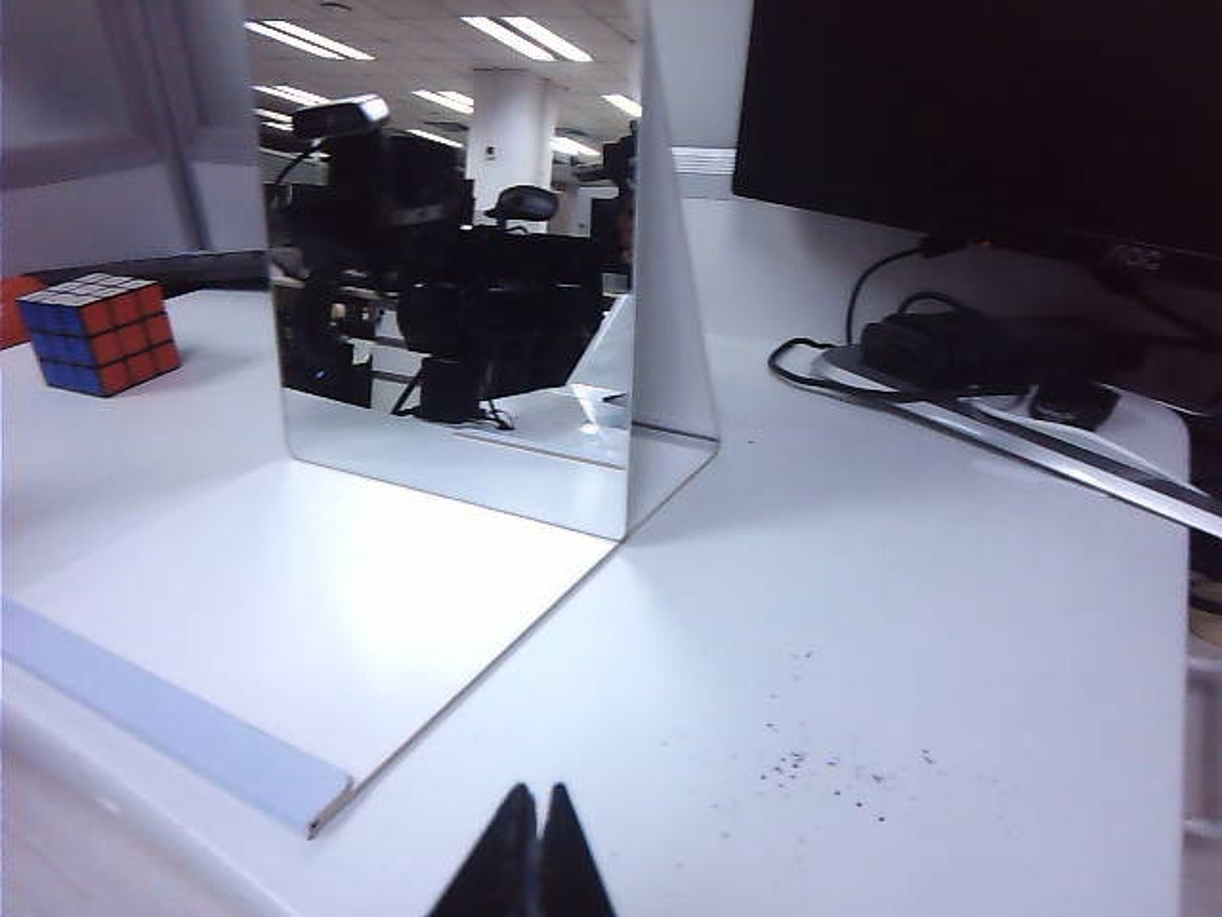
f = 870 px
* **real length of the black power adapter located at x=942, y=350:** 0.17 m.
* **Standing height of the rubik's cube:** 0.05 m.
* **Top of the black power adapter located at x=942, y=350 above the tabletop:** 0.04 m.
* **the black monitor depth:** 0.41 m.
